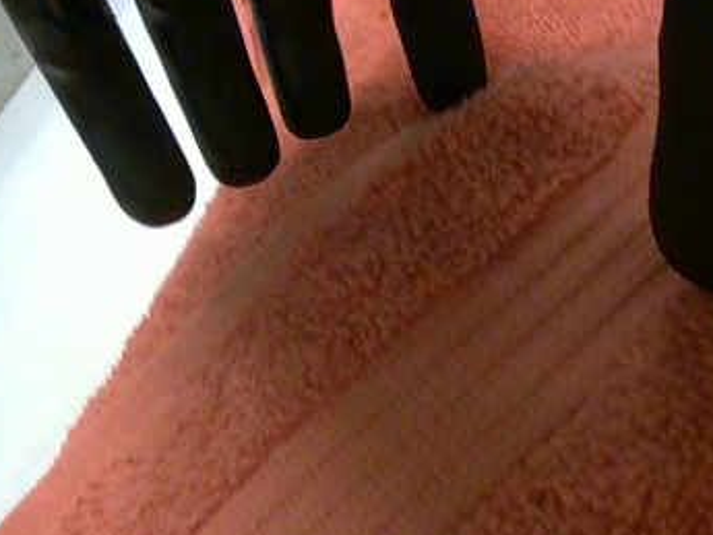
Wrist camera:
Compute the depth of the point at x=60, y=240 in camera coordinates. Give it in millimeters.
319 mm
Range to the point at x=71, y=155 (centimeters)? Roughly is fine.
40 cm
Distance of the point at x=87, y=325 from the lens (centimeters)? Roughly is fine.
25 cm
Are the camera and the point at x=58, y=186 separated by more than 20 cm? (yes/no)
yes
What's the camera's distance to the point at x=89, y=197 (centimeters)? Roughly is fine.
33 cm
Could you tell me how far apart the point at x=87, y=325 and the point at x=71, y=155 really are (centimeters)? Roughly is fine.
18 cm
